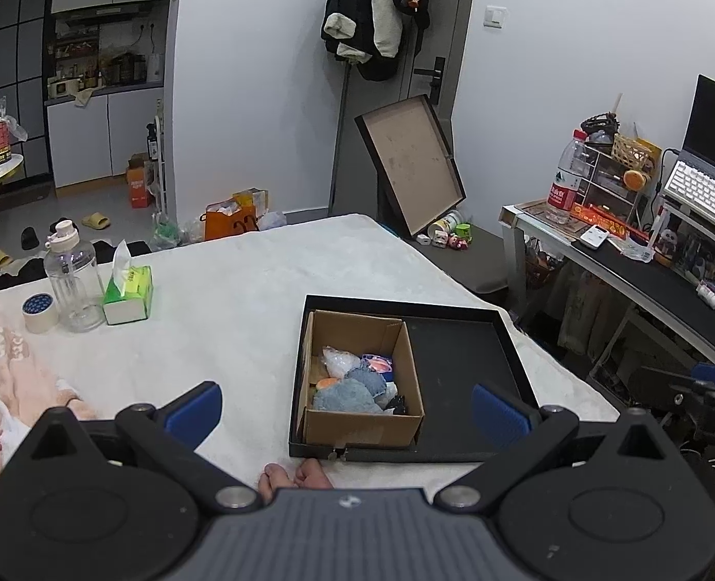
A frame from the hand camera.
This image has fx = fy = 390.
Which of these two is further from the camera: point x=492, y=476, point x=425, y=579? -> Point x=492, y=476.
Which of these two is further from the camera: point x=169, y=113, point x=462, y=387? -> Point x=169, y=113.
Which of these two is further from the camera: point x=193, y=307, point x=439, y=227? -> Point x=439, y=227.
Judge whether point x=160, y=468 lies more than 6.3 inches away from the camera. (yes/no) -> No.
